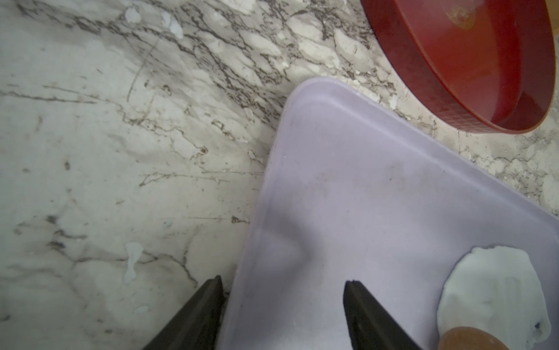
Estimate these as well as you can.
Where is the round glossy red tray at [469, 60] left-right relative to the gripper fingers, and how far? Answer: Right: 19.9 cm
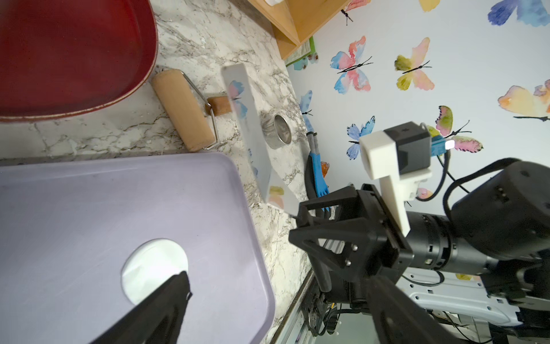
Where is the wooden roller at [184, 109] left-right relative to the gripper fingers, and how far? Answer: Left: 12.1 cm
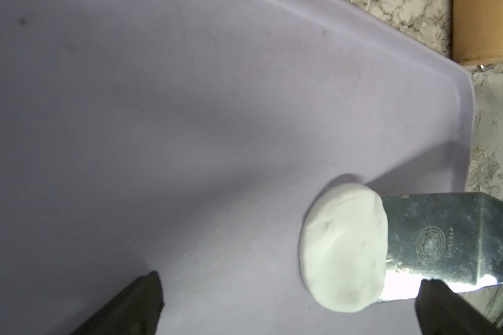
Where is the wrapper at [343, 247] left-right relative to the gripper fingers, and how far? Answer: Right: 2.9 cm
